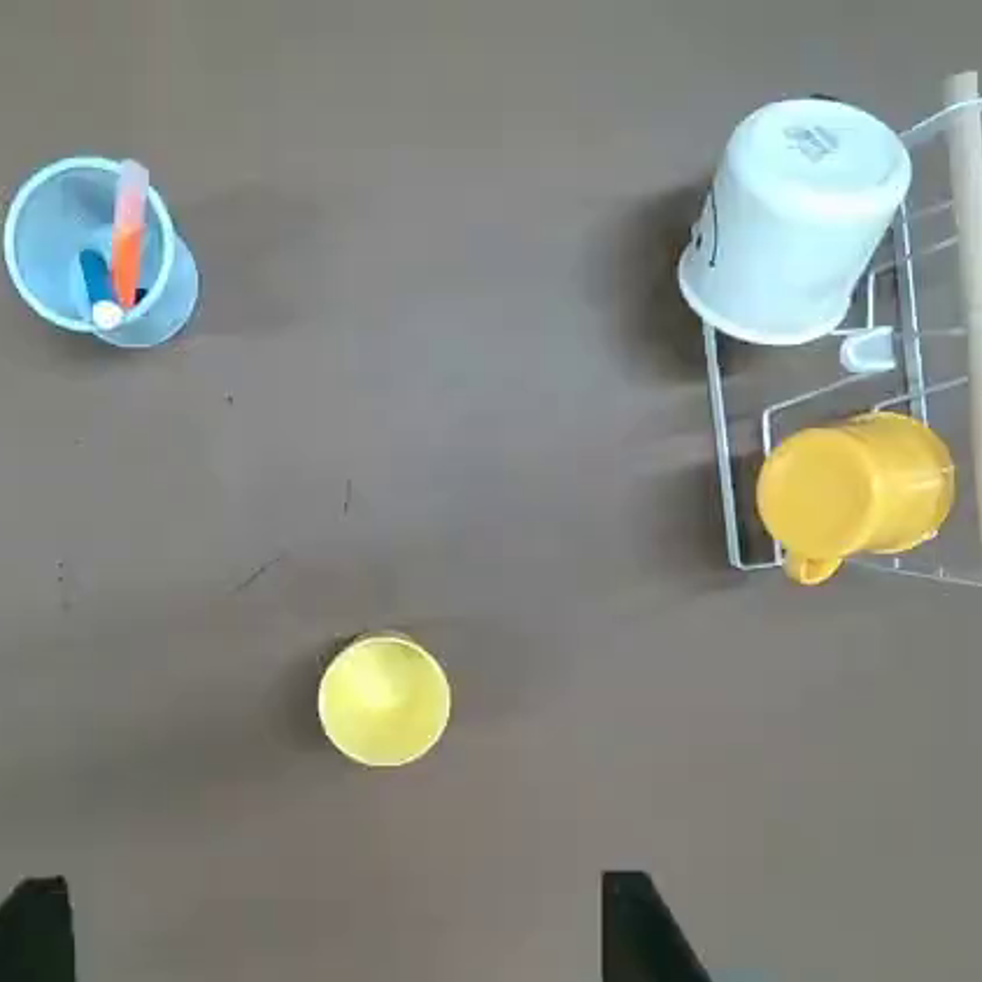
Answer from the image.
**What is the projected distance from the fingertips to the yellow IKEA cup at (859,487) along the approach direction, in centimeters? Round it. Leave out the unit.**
28

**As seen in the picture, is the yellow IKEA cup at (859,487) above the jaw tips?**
yes

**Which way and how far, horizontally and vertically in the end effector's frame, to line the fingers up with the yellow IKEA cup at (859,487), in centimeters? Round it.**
23 right / 6 up

